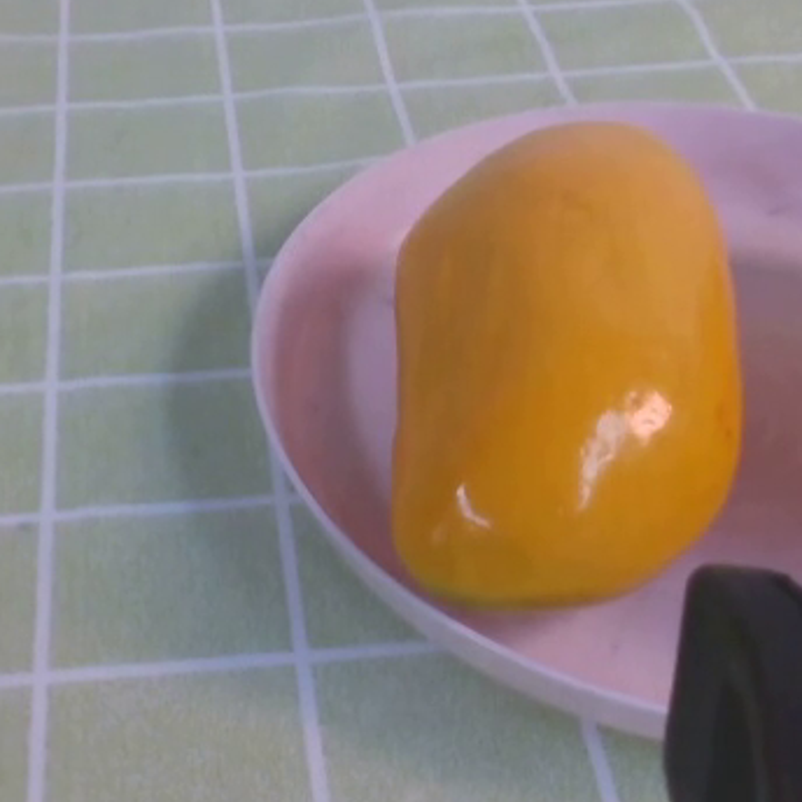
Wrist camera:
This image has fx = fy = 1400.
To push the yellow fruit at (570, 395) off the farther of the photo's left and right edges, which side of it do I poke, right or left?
right
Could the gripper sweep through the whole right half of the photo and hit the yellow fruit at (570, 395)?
yes
